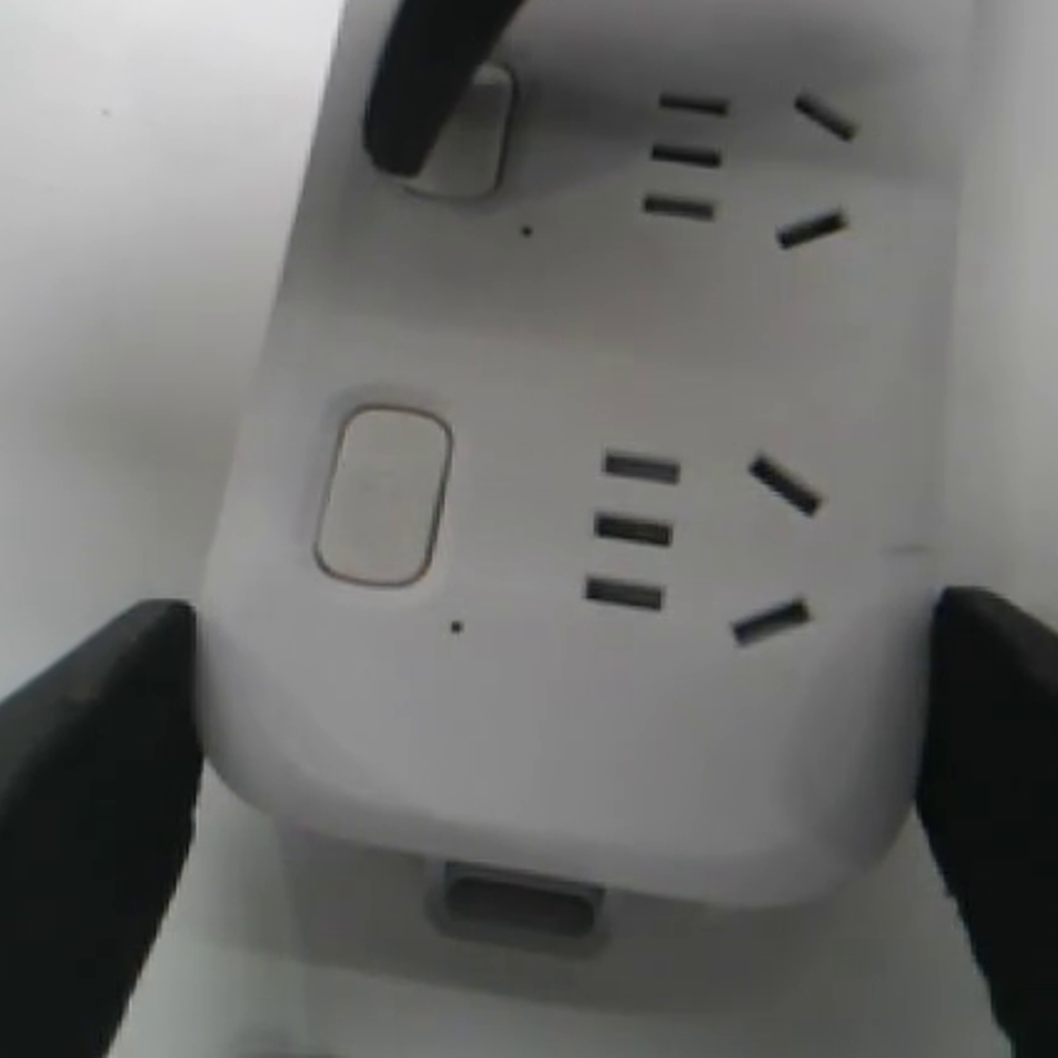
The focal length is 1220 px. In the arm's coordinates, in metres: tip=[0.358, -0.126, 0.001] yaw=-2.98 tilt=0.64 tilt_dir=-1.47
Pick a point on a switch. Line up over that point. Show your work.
Switch: pixel (475, 145)
Where the gripper would land: (554, 737)
Gap right in the picture ≈ -0.009 m
Gap up in the picture ≈ 0.061 m
Picture right, in the arm's axes = (cos(yaw), sin(yaw)) = (cos(-2.98), sin(-2.98)) = (-0.987, -0.161)
Picture up, in the arm's axes = (-sin(yaw), cos(yaw)) = (0.161, -0.987)
Move = gap right × picture right + gap up × picture up = -0.009 × (-0.987, -0.161) + 0.061 × (0.161, -0.987) = (0.019, -0.059) m
New position = tip + move = (0.358, -0.126) + (0.019, -0.059) = (0.377, -0.185) m
Length of the move = √(0.019² + (-0.059)²) = 0.062 m
Lined up to begin with (within 0.02 m)? 0.062 ≥ 0.02, so no
